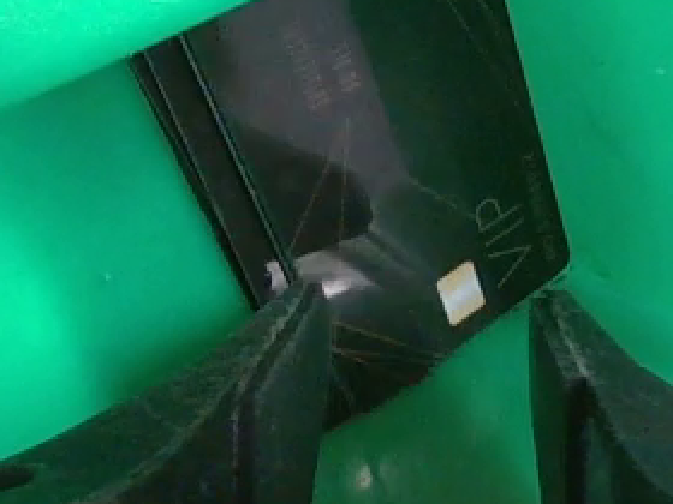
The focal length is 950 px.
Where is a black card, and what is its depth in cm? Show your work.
Pixel: (347, 121)
Opposite edges: (224, 245), (529, 104)
Size in pixels = √((529 − 224)² + (245 − 104)²) = 336 px
True size ≈ 6.1 cm
Distance from the camera = focal length × true size / size in pixels = 950 × 6.1 / 336 = 17.2 cm
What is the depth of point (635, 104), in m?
0.15
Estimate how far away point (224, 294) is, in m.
0.16
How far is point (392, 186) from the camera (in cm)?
16.5
